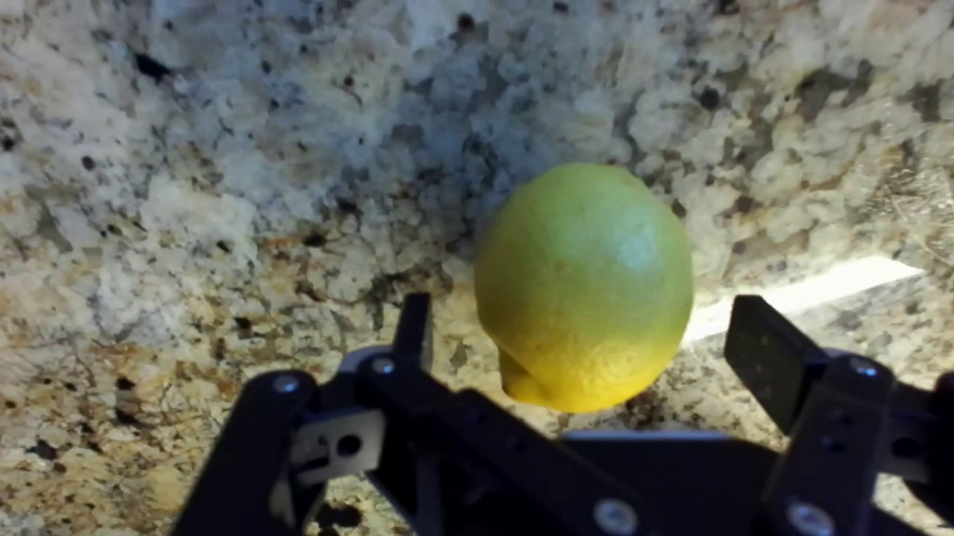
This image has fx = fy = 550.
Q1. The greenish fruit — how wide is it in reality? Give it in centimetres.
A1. 5.8 cm

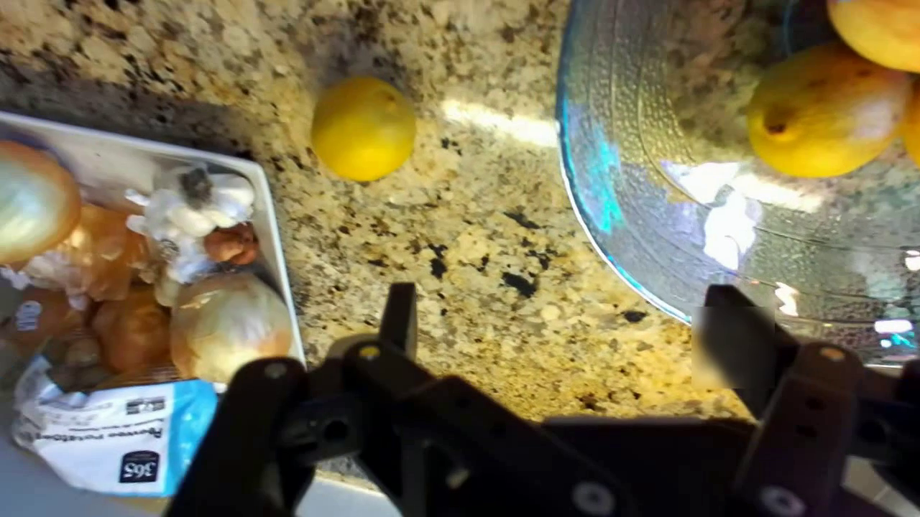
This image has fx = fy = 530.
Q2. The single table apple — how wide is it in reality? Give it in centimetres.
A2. 5.7 cm

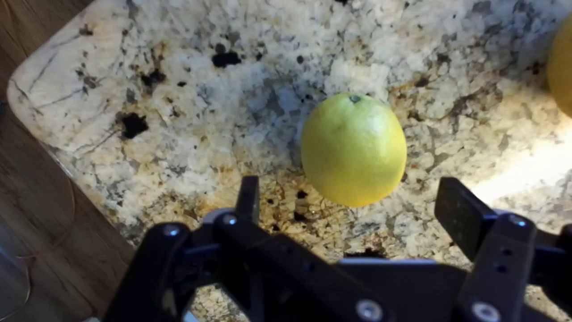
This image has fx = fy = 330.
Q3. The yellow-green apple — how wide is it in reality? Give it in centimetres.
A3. 5.5 cm

